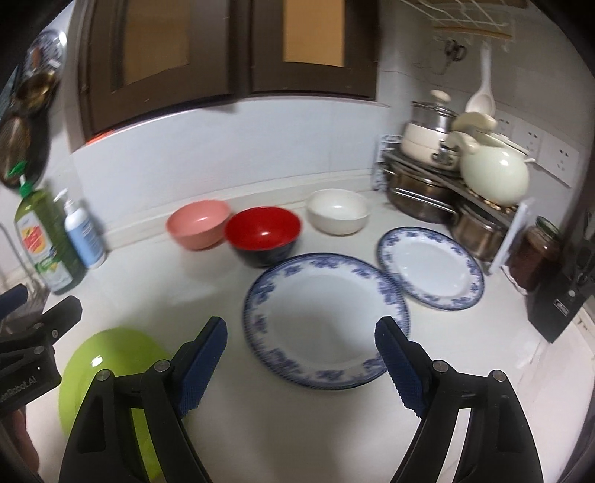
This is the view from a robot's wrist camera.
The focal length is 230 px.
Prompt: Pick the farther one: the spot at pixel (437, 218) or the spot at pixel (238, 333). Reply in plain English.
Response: The spot at pixel (437, 218) sits farther back.

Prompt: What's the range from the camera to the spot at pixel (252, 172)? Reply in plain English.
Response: Somewhere near 464mm.

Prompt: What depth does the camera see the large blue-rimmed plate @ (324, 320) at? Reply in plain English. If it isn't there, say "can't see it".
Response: Approximately 286mm.

